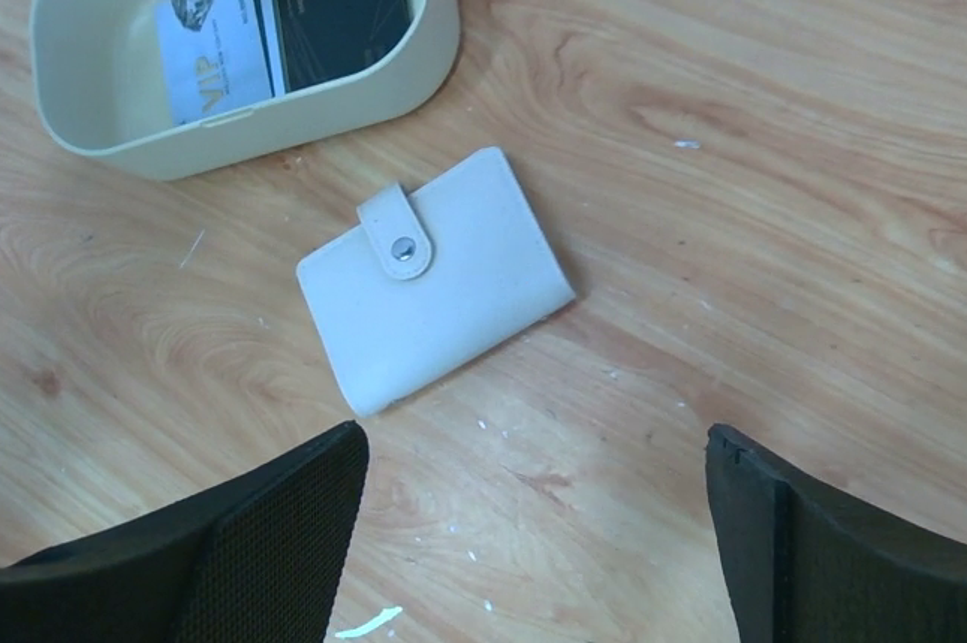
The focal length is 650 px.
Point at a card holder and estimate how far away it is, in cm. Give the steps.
Position in the image: (437, 280)
Endpoints: (319, 331), (537, 221)
Apparent span = sqrt((537 - 319)^2 + (331 - 221)^2) = 244 px
Real span: about 10.3 cm
Distance from the camera = focal length * real span / apparent span = 650 * 10.3 / 244 = 27.4 cm
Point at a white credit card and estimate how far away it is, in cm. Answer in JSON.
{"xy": [211, 51], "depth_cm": 30.2}
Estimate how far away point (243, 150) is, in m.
0.287
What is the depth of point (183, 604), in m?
0.077
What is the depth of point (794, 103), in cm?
25.4
